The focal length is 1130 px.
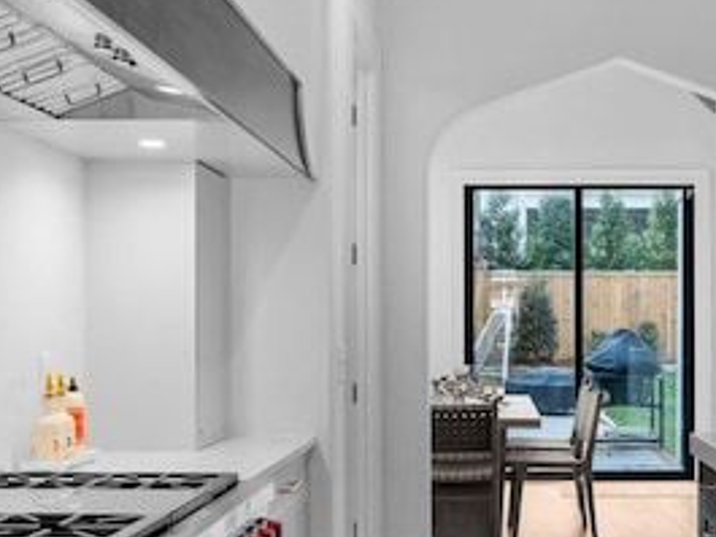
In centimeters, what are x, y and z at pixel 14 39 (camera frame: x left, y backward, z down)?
(62, -222, -42)

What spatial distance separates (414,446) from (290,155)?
2.08 m

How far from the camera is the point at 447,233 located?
832cm

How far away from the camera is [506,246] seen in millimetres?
8359

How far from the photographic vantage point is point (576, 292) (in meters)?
8.35

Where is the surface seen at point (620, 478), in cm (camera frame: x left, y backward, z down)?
(-195, -820, 157)

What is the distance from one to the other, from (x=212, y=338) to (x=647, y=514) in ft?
13.8

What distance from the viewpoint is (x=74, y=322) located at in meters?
3.25

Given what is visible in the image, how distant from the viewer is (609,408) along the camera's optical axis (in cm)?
837

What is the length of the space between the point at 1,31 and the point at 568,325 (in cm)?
666

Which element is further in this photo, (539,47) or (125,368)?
(539,47)

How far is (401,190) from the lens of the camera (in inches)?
199

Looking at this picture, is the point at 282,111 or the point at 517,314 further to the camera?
the point at 517,314

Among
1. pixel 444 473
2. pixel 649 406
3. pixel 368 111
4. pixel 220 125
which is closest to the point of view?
pixel 220 125

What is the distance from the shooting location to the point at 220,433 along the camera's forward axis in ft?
11.6

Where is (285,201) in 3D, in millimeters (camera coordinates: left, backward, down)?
(223, -3685, -210)

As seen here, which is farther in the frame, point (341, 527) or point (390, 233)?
point (390, 233)

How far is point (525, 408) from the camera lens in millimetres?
6945

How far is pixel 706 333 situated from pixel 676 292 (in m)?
0.40

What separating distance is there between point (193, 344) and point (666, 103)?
5.65 m

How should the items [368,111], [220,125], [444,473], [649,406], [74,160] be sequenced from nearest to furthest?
[220,125] < [74,160] < [368,111] < [444,473] < [649,406]

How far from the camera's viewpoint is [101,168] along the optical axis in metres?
3.36

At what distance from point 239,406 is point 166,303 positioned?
48 centimetres
